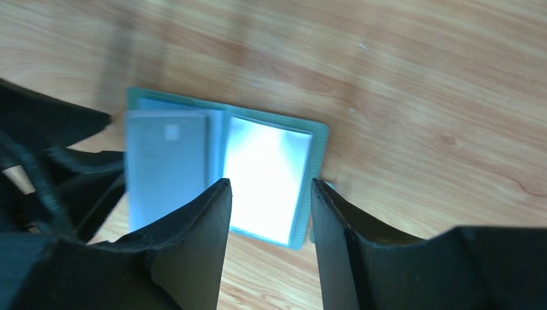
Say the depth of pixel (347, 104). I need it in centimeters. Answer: 18.5 centimeters
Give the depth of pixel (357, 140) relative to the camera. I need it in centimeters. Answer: 19.1 centimeters
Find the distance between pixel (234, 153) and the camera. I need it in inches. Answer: 8.2 inches
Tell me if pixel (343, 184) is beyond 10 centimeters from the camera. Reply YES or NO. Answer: YES
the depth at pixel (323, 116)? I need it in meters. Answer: 0.191 meters
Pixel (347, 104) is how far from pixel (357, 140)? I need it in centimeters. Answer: 2.6 centimeters
